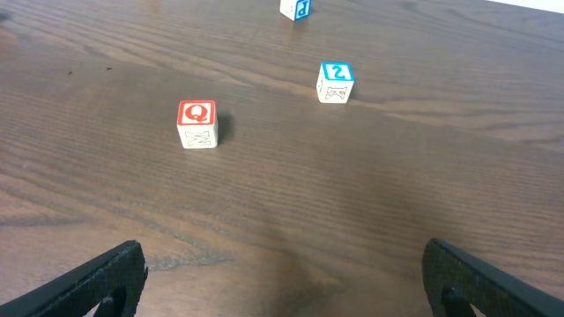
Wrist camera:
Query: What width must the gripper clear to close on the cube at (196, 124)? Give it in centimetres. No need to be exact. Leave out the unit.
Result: 3
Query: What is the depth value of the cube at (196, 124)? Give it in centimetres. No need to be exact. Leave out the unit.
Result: 23
